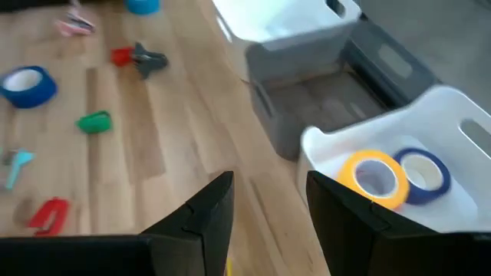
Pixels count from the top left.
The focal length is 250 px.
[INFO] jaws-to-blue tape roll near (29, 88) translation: Left 30.9 cm, up 0.3 cm, forward 23.6 cm
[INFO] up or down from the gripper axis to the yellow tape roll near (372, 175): Down
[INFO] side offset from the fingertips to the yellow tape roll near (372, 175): Right 11.1 cm
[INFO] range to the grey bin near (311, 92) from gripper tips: 28.5 cm
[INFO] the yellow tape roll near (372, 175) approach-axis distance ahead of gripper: 12.2 cm
